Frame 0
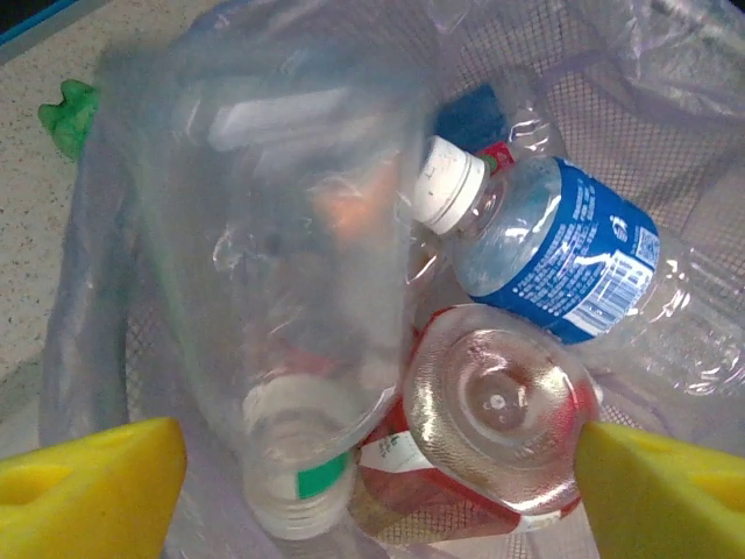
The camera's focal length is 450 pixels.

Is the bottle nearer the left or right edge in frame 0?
right
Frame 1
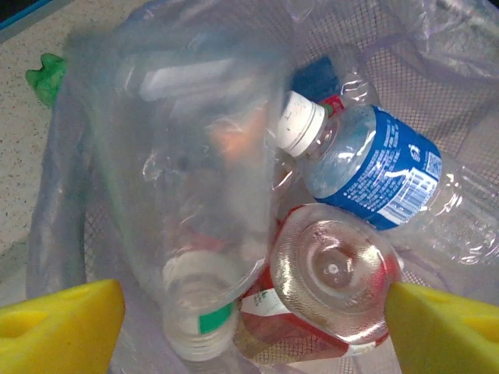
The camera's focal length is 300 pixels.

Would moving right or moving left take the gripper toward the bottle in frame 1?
right
